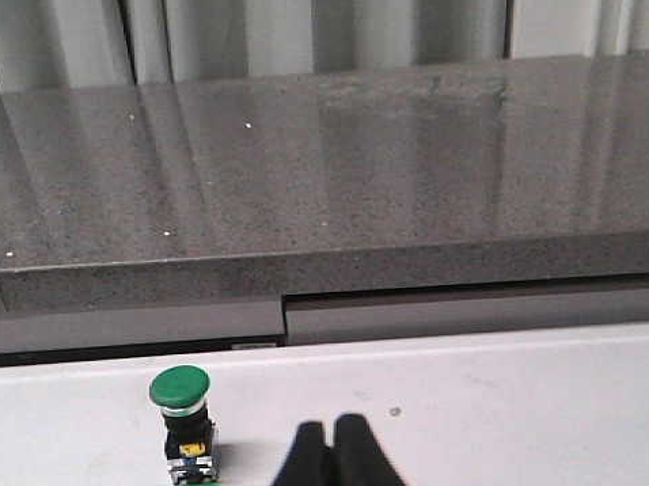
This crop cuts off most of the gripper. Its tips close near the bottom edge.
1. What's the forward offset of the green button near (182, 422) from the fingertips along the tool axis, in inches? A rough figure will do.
11 in
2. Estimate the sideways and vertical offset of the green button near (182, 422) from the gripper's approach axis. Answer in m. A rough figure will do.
Left: 0.10 m / down: 0.16 m
